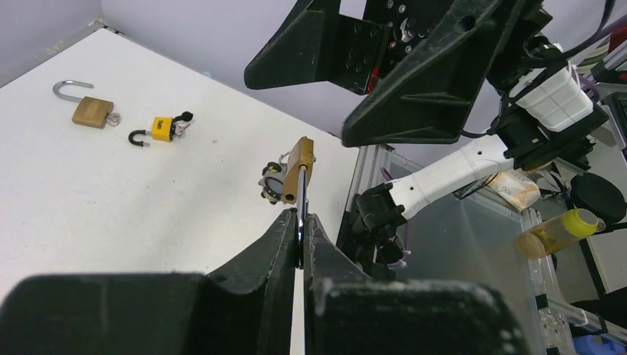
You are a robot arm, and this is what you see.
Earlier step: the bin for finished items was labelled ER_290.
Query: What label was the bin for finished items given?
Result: ER_290
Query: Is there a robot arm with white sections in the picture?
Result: Yes, an arm with white sections and dark joints is on the right side.
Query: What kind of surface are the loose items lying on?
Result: They are lying on a plain white tabletop.
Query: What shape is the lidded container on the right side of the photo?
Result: Cylindrical
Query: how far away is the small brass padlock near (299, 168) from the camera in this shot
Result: 164 millimeters
